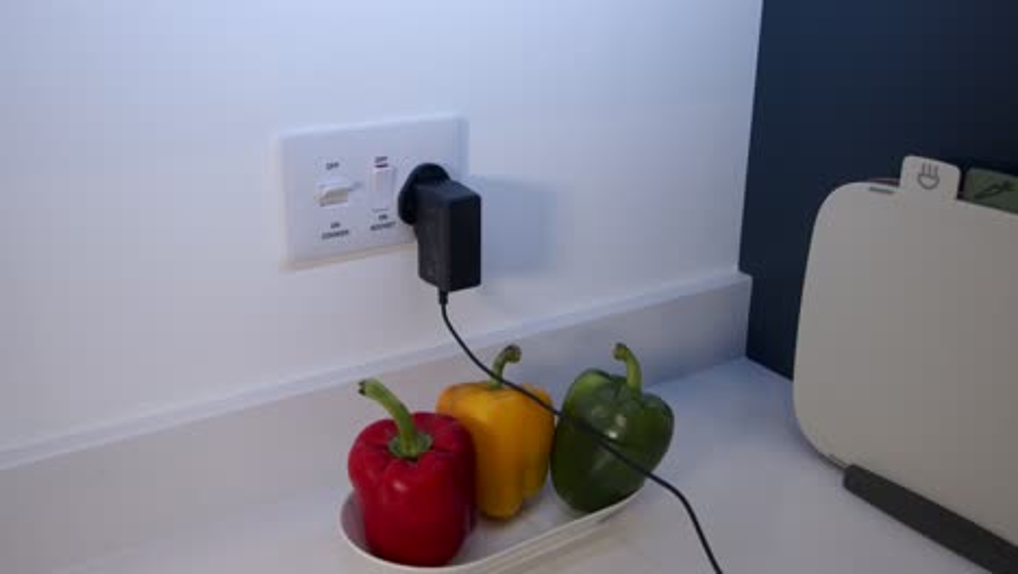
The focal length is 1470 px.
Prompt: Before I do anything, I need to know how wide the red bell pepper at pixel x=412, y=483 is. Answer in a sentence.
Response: In reality, the red bell pepper at pixel x=412, y=483 is 0.071 m wide.

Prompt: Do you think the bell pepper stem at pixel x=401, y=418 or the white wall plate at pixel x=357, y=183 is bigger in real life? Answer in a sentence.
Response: Judging true size, the larger of the bell pepper stem at pixel x=401, y=418 and the white wall plate at pixel x=357, y=183 is the white wall plate.

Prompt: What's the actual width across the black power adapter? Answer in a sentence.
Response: The span of the black power adapter from edge to edge is 0.041 m.

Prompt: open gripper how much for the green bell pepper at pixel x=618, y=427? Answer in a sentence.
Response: The width of the green bell pepper at pixel x=618, y=427 is 0.071 m.

